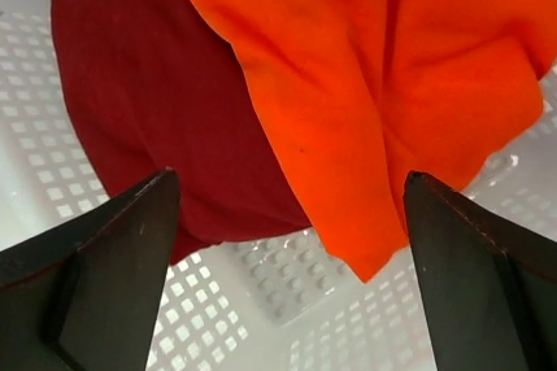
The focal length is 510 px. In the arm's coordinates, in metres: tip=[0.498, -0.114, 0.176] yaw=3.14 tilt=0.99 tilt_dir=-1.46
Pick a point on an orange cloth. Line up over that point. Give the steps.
Orange cloth: at (392, 9)
Where the gripper would land: (325, 180)
Offset right in the image ≈ 0.032 m
Offset up in the image ≈ 0.070 m
Image right, in the arm's axes = (cos(yaw), sin(yaw)) = (cos(3.14), sin(3.14)) = (-1.000, 0.002)
Image up, in the arm's axes = (-sin(yaw), cos(yaw)) = (-0.002, -1.000)
Move = offset right × image right + offset up × image up = 0.032 × (-1.000, 0.002) + 0.070 × (-0.002, -1.000) = (-0.032, -0.070) m
Target = tip + move = (0.498, -0.114) + (-0.032, -0.070) = (0.466, -0.184) m
Length of the move = √((-0.032)² + (-0.070)²) = 0.077 m
Lined up to begin with (within 0.02 m)? 0.077 ≥ 0.02, so no
